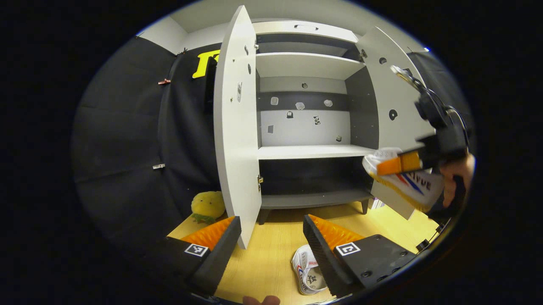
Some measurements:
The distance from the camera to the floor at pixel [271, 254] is 0.321 m.
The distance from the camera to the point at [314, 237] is 0.097 m.
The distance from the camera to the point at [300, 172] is 0.700 m.
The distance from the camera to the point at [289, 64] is 0.469 m.
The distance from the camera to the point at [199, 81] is 0.752 m.
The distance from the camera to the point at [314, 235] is 0.098 m.
